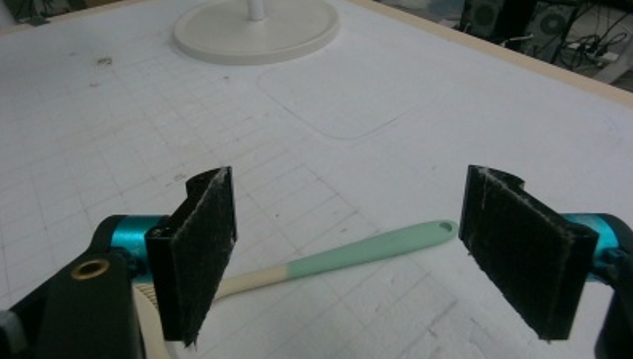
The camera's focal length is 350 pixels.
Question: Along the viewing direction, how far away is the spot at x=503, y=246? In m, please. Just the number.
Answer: 0.085

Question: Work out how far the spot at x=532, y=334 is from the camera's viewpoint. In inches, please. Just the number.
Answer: 6.7

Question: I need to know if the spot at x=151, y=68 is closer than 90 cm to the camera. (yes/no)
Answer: Yes.

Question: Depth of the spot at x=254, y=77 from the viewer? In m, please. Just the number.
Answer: 0.355

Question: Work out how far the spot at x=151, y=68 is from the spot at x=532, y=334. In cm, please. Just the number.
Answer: 40.4

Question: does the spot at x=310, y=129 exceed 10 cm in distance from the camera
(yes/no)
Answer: Yes.

